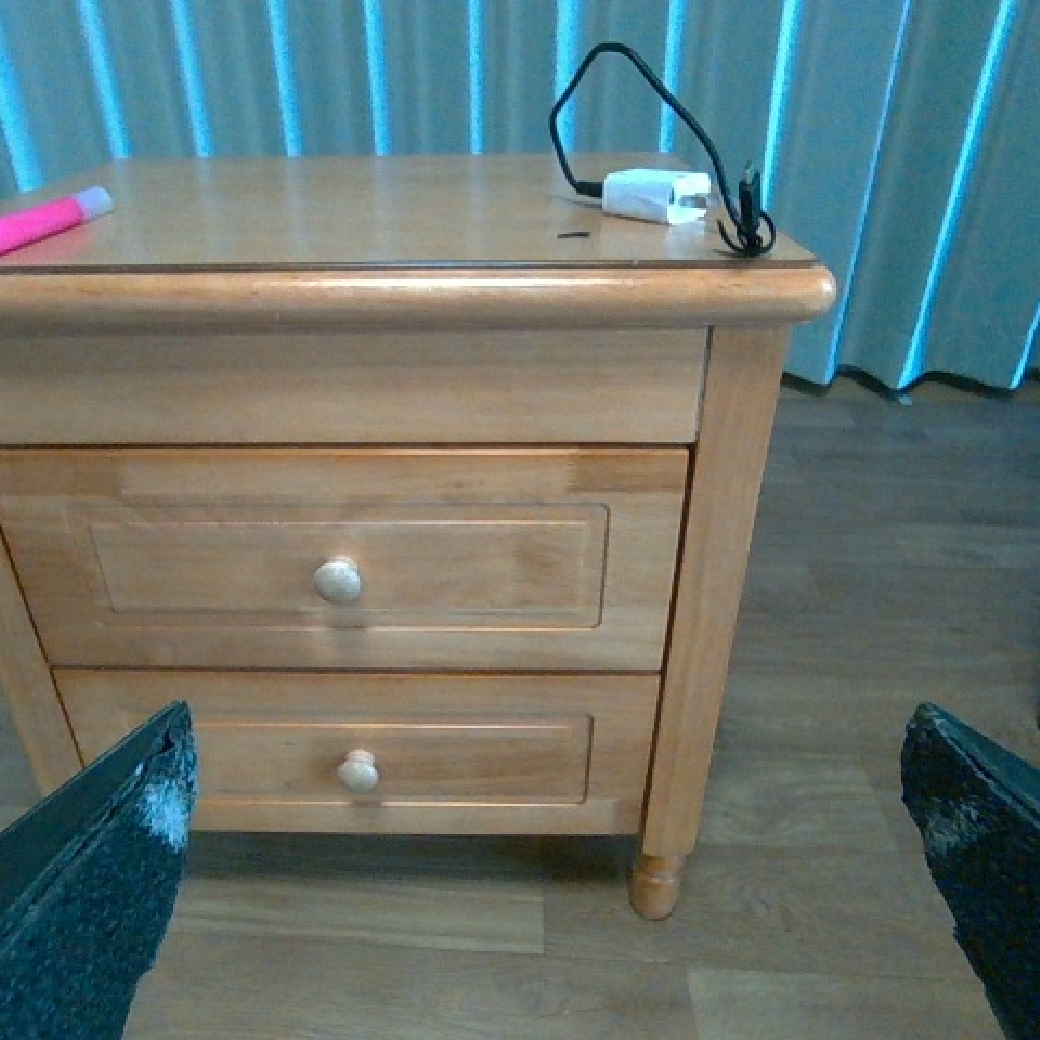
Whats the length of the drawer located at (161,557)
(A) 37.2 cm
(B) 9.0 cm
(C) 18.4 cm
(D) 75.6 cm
(A) 37.2 cm
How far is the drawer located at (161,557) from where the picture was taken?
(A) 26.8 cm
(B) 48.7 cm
(B) 48.7 cm
